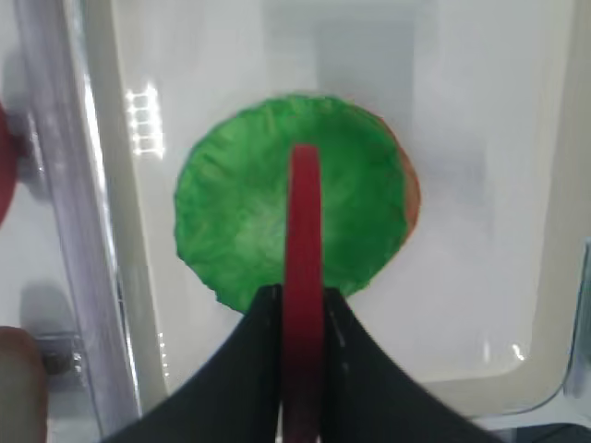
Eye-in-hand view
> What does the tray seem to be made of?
It seems to be made of plastic.
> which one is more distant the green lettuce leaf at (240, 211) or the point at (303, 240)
The green lettuce leaf.
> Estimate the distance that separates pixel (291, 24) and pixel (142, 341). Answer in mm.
190 millimeters.
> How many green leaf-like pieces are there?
There is one green leaf-like piece.
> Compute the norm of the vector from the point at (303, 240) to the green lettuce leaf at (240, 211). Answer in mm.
129 millimeters.
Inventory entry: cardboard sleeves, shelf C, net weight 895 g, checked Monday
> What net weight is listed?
895 g
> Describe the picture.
A green, wavy-edged piece like a lettuce leaf lies in a pale tray, with a dark and red gripper reaching over it.
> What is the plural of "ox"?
The plural of "ox" is "oxen".
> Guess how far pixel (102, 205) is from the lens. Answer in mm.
239 millimeters.
